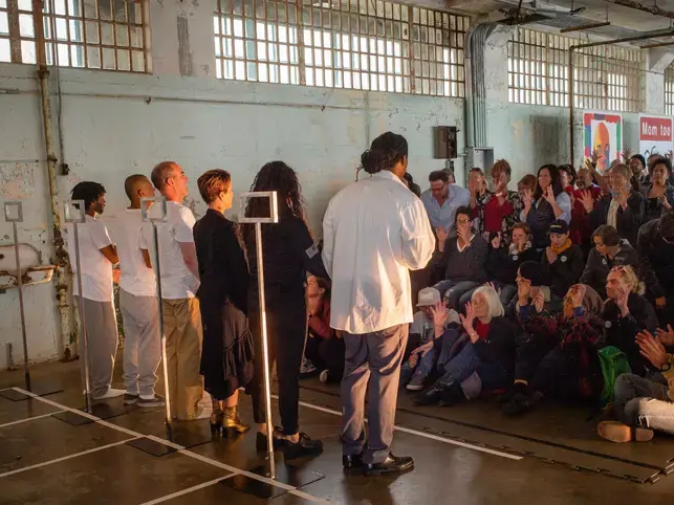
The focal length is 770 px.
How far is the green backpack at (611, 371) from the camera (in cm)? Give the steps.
Edge pixels: (606, 346), (608, 404)
Real size ≈ 37.9 cm
Size in the image = √((608 − 606)² + (404 − 346)²) = 58 px
Depth = focal length × real size ÷ size in the image = 770 × 37.9 ÷ 58 = 503.2 cm
